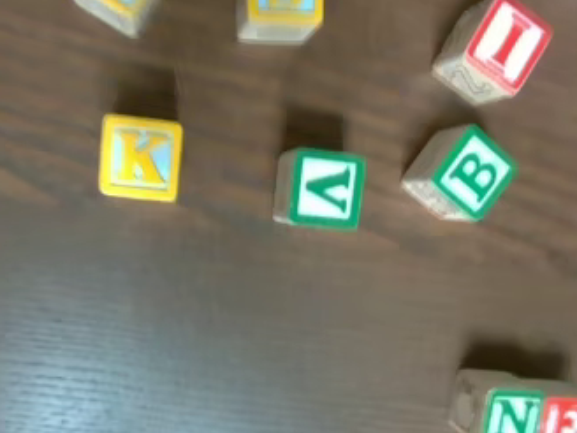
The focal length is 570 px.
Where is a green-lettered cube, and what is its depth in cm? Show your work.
Position in the image: (319, 194)
Edge pixels: (315, 225), (324, 150)
Span in the image = sqrt((324 - 315)^2 + (225 - 150)^2) = 76 px
Real span: about 3.0 cm
Depth = focal length * real span / span in the image = 570 * 3.0 / 76 = 22.5 cm
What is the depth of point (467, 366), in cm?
29.4
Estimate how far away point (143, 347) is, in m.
0.267
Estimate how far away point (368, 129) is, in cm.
26.3
